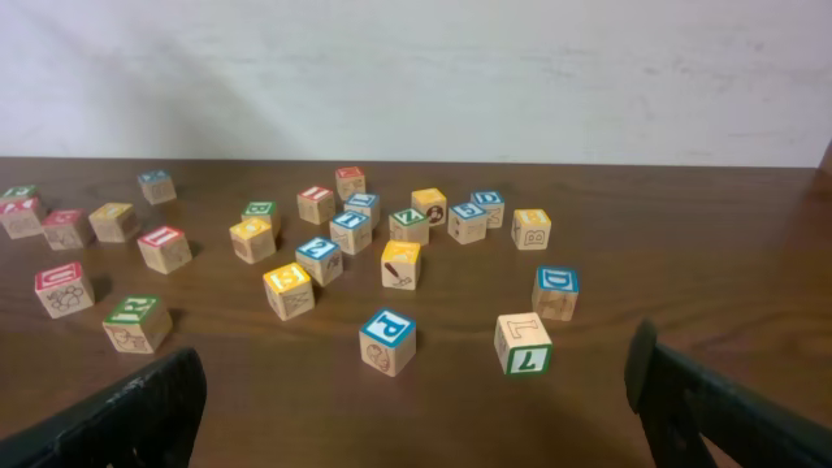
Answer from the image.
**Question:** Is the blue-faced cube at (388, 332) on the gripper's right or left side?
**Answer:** left

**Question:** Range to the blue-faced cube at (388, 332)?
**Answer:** 11.3 inches

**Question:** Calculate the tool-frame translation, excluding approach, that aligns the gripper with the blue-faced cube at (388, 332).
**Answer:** left: 0.7 inches, then down: 4.3 inches

